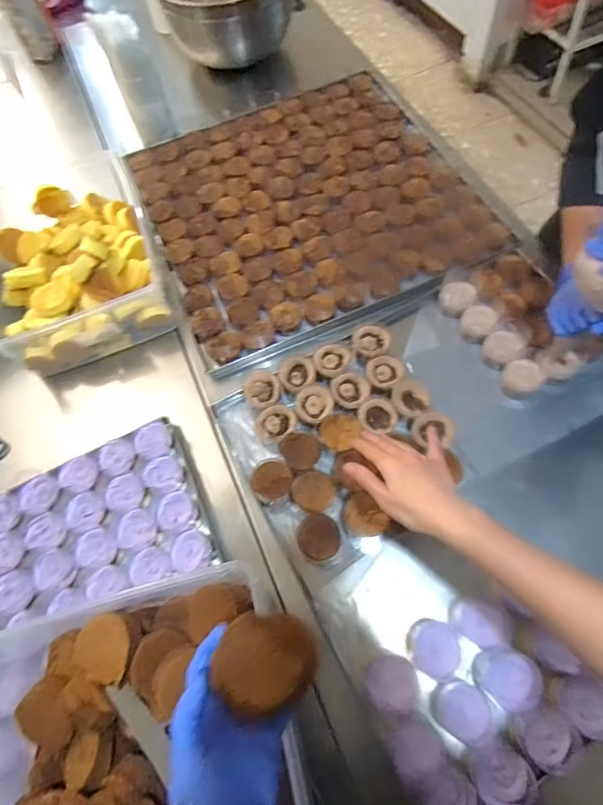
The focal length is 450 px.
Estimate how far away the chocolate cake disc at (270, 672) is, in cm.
32.1
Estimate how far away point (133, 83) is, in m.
0.878
